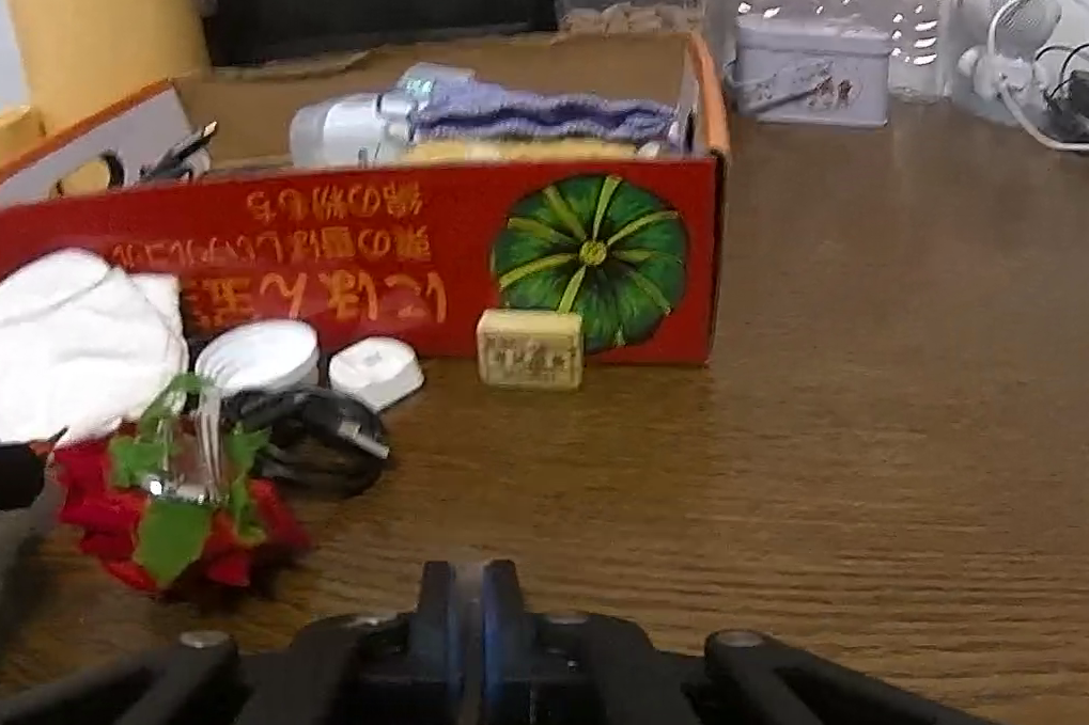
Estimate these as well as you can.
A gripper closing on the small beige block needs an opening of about 3.2 centimetres.
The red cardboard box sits 22.6 centimetres from the camera.
